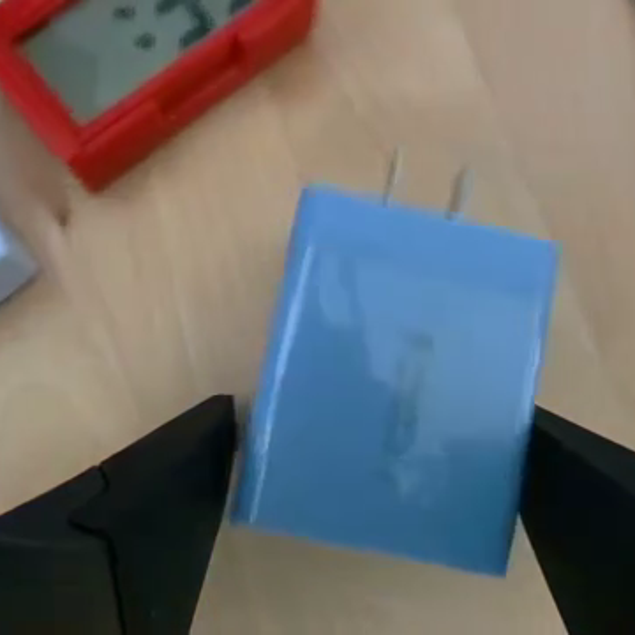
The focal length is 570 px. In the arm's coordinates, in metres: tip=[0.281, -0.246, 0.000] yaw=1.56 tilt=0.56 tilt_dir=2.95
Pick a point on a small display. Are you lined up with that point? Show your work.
Small display: at (115, 41)
Spot straight below the gripper: (366, 422)
Gap right in the image ≈ -0.050 m
Gap up in the image ≈ 0.073 m
Image right, in the arm's axes = (cos(yaw), sin(yaw)) = (cos(1.56), sin(1.56)) = (0.011, 1.000)
Image up, in the arm's axes = (-sin(yaw), cos(yaw)) = (-1.000, 0.011)
Move = gap right · image right + gap up · image up = -0.050 · (0.011, 1.000) + 0.073 · (-1.000, 0.011) = (-0.074, -0.049) m
Goal = tip + move = (0.281, -0.246) + (-0.074, -0.049) = (0.207, -0.295) m
Distance to move = √((-0.074)² + (-0.049)²) = 0.089 m
Lined up (within 0.02 m)? 0.089 ≥ 0.02, so no
